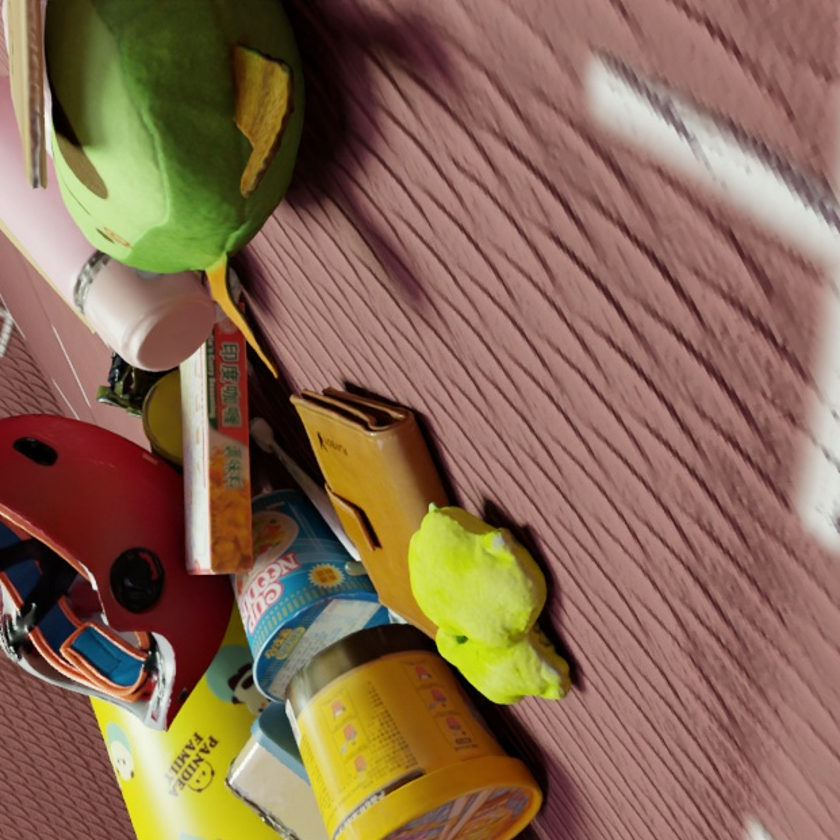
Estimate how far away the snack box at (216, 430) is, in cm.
73.7
